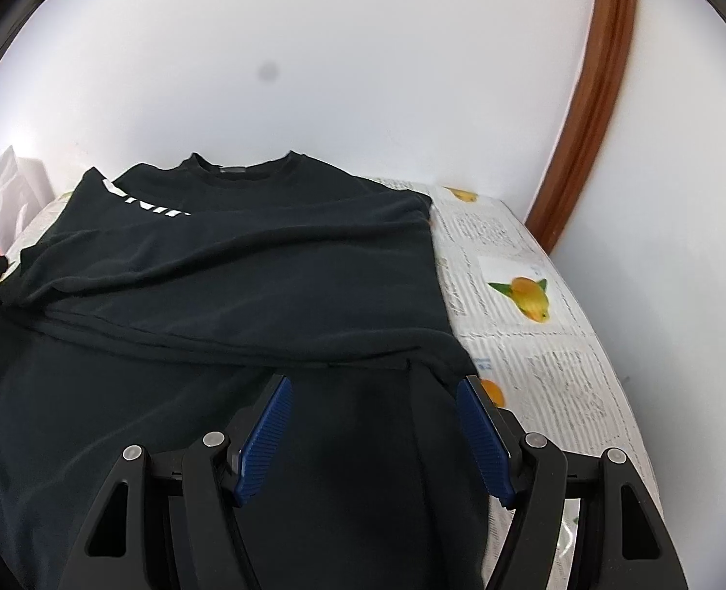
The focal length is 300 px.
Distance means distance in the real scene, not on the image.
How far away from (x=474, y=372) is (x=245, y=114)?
0.46 m

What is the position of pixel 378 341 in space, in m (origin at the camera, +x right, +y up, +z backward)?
(0.010, -0.031, -0.199)

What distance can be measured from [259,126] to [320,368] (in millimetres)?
393

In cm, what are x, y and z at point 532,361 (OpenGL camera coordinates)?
(14.9, -5.8, -22.9)

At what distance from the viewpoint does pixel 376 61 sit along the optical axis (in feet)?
1.10

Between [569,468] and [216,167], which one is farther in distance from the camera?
[216,167]

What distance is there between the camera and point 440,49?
32.1cm

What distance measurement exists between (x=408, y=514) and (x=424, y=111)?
1.594 feet

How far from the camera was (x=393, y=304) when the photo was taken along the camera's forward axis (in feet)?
0.80

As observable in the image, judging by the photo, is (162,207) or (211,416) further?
(162,207)

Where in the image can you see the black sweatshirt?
[233,283]

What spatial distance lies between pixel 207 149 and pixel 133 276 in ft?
0.97

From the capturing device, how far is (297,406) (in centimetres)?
17.0

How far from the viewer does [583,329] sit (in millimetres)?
267

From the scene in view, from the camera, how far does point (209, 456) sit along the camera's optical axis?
0.208ft

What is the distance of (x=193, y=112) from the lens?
35.7 centimetres

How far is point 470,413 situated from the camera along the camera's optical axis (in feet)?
0.31
